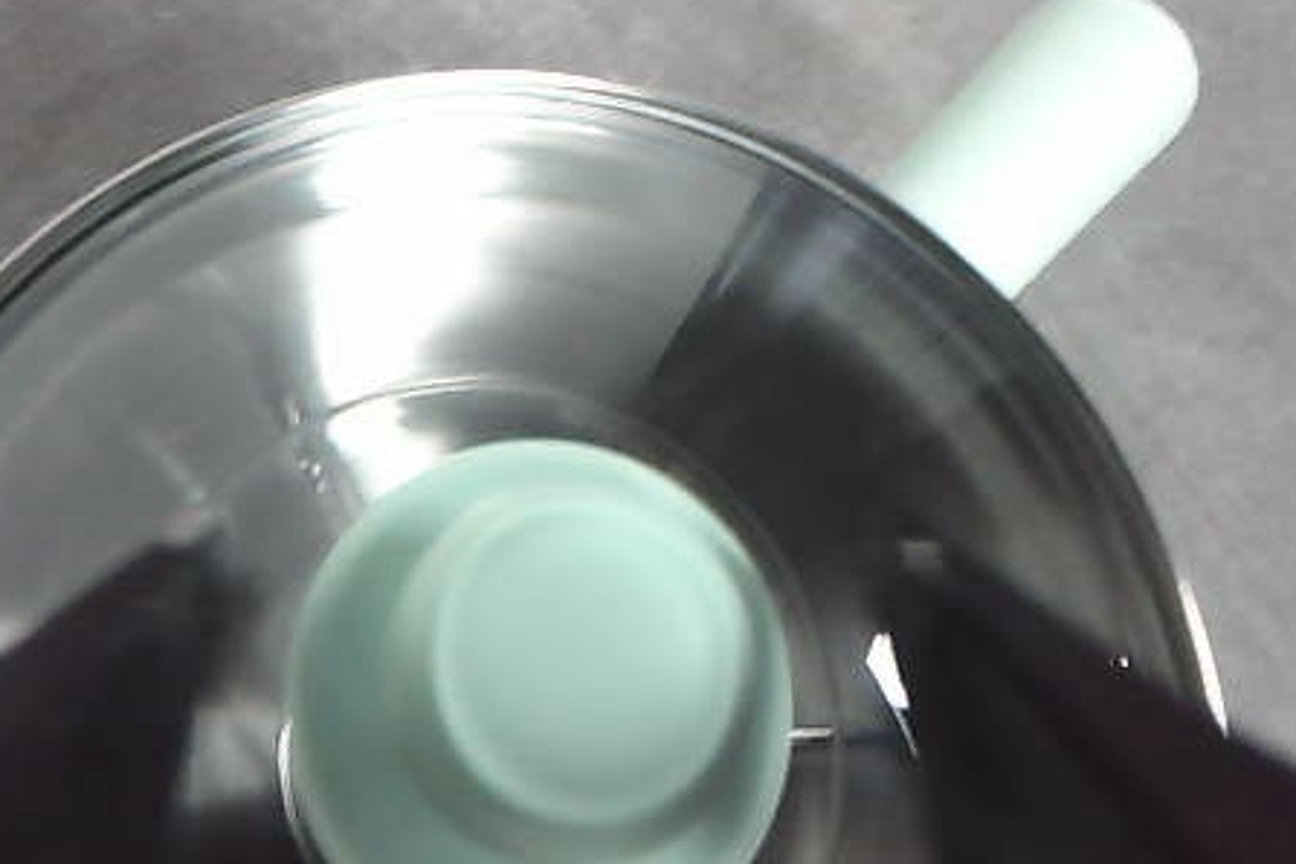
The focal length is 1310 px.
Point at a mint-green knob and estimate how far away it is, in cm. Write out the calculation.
Pixel: (540, 671)
Opposite edges: (288, 687), (792, 687)
Size in pixels = 792 - 288 = 504 px
Physical size: about 4.4 cm
Depth = focal length * physical size / size in pixels = 1310 * 4.4 / 504 = 11.4 cm
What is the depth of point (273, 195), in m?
0.165
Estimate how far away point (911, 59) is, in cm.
36.0
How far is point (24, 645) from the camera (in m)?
0.097
